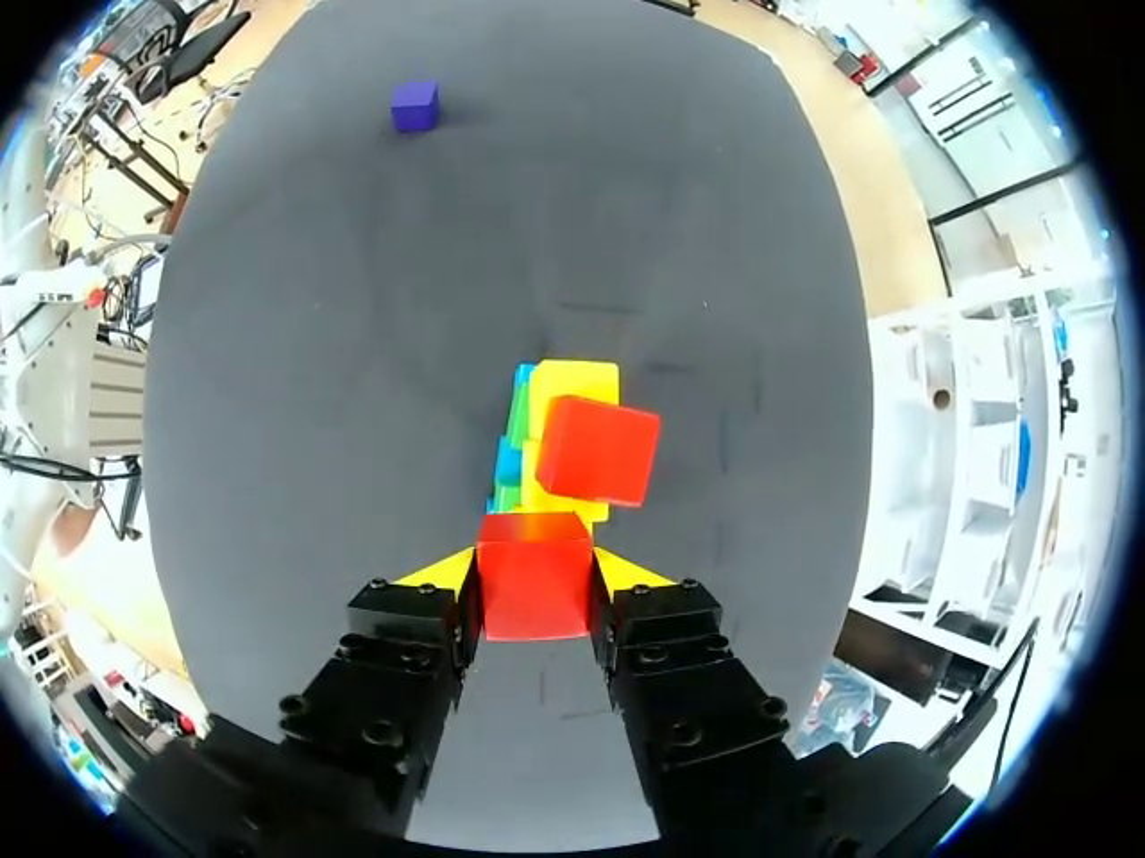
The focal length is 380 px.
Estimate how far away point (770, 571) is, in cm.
25.1
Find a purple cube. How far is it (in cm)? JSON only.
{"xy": [412, 120], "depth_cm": 20.0}
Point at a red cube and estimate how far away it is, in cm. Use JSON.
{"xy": [598, 445], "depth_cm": 10.8}
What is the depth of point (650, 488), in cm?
23.5
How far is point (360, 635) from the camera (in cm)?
6.4
